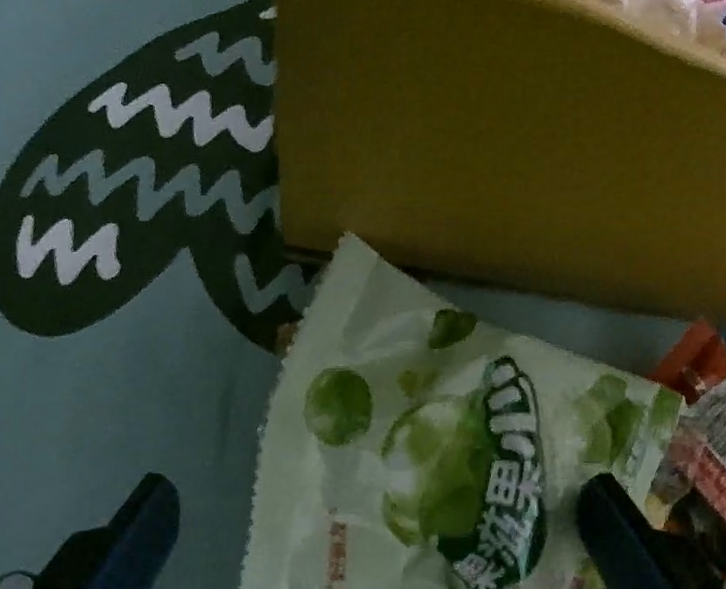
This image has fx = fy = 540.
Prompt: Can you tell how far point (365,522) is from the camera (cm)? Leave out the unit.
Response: 9.5

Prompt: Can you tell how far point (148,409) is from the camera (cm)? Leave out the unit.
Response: 14.4

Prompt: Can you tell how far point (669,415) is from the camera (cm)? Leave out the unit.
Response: 12.4

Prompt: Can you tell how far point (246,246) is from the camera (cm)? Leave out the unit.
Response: 15.5

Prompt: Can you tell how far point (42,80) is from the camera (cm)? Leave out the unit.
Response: 15.8

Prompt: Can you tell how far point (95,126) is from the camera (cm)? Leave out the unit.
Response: 15.7

